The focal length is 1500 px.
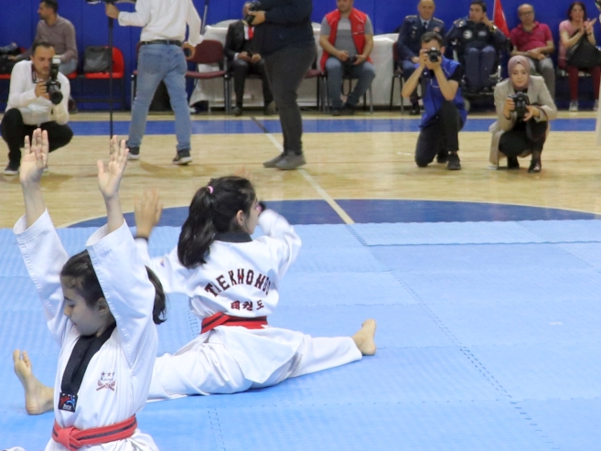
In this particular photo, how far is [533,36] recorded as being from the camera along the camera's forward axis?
59.2ft

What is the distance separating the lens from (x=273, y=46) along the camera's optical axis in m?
13.2

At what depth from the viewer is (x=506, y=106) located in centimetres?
1291

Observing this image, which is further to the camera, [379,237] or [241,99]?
[241,99]

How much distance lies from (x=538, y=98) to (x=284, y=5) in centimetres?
235

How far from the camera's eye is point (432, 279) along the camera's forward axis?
27.8 ft

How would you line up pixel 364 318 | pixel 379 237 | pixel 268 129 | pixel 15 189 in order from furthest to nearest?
pixel 268 129
pixel 15 189
pixel 379 237
pixel 364 318

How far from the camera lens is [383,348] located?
6.89 meters

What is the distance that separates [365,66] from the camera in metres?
18.4

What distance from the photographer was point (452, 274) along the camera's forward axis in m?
8.61

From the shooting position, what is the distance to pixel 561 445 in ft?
17.8

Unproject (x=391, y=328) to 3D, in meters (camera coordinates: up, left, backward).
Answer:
(-0.50, -0.44, -7.30)

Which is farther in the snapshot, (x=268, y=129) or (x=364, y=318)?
(x=268, y=129)

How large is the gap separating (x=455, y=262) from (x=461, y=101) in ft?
28.6

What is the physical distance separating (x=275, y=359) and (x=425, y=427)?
888 millimetres

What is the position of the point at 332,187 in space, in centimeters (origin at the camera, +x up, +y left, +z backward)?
(31, -26, -1221)

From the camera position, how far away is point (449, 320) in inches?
293

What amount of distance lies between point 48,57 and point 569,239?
5.29 metres

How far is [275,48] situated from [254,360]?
7.21 m

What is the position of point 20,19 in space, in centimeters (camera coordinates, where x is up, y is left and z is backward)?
(262, 352, -1942)

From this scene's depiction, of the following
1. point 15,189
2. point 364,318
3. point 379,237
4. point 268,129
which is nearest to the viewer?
point 364,318

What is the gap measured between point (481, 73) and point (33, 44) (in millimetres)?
5820
